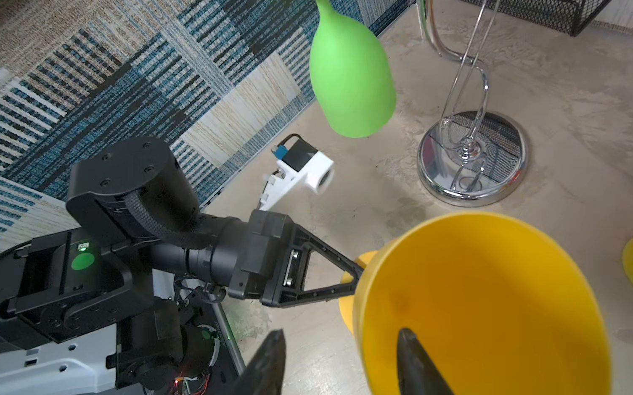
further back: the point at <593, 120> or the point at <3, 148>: The point at <3, 148>
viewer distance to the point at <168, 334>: 37.3 cm
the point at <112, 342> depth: 33.9 cm
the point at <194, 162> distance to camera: 63.7 cm
